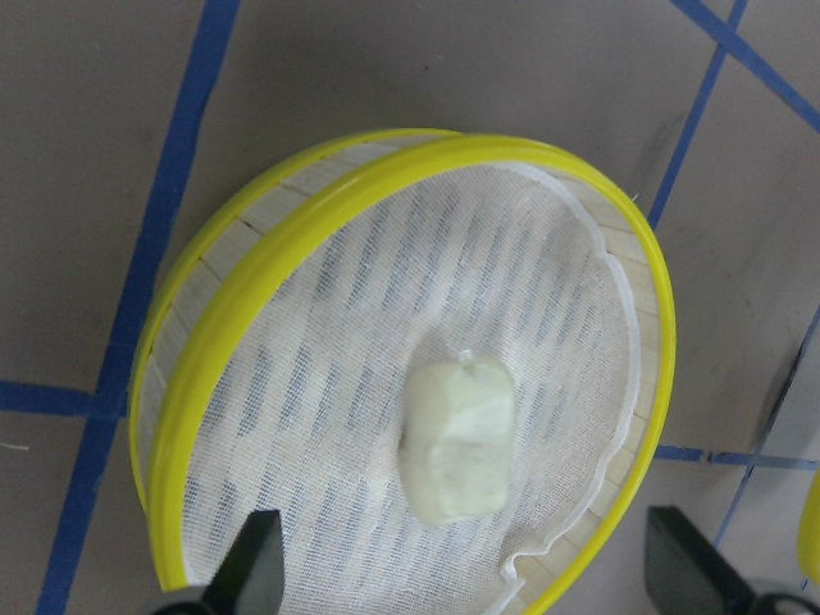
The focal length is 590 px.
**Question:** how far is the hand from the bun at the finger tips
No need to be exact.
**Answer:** Around 4 inches to the bun.

